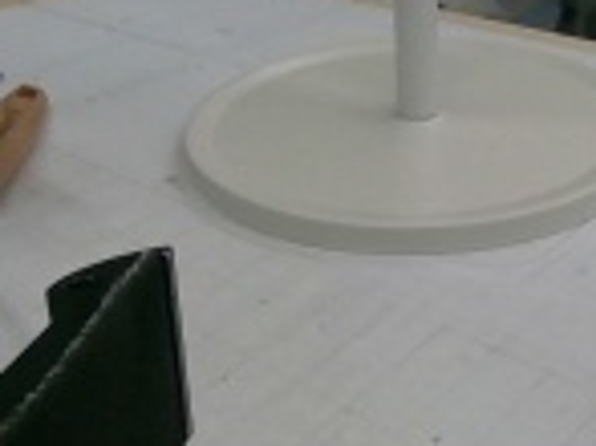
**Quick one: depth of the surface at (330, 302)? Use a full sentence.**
The estimated depth of the surface at (330, 302) from the camera is 298 mm.

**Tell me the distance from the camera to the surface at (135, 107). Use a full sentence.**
The distance between the lens and the surface at (135, 107) is 470 mm.

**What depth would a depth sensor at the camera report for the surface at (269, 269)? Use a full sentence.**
In camera coordinates, the surface at (269, 269) has a depth of 321 mm.

